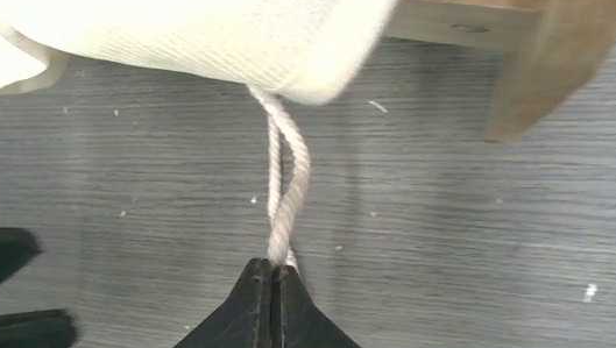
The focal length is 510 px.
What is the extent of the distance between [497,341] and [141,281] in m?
0.184

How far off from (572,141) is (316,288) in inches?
5.22

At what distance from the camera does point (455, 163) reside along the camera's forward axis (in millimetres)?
235

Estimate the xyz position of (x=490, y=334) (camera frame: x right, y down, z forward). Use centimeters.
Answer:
(8.3, 7.3, 22.6)

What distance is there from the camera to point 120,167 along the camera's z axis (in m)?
0.278

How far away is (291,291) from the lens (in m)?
0.115

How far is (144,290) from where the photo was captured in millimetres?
269

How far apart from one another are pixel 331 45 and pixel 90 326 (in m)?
0.247

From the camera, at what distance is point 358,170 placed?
0.806 feet

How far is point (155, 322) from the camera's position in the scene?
26.7cm

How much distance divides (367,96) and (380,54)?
20mm

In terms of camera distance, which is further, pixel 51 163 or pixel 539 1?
pixel 51 163

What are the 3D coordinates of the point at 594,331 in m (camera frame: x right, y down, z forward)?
(0.123, 0.068, 0.217)

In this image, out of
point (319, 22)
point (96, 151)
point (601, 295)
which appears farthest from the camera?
point (96, 151)

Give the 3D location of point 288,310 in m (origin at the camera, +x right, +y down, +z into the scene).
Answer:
(-0.004, 0.028, 0.102)

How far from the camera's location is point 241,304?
105mm

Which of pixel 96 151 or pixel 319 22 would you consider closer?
pixel 319 22

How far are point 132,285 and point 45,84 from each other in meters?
0.147

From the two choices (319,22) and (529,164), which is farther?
(529,164)

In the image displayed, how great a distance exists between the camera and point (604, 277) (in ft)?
0.713

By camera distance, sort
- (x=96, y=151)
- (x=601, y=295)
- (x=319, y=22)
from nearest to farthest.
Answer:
(x=319, y=22) → (x=601, y=295) → (x=96, y=151)

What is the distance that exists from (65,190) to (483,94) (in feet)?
0.754

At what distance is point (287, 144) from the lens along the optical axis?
0.253 meters
